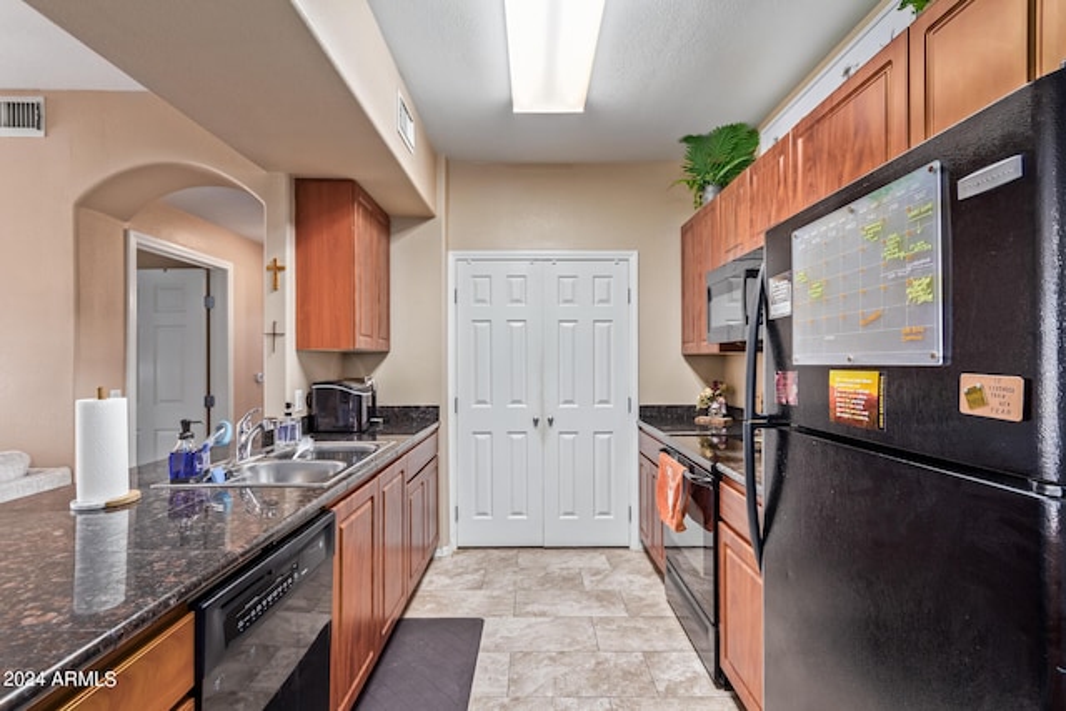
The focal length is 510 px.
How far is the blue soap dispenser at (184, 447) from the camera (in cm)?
170.4
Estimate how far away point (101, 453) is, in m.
1.37
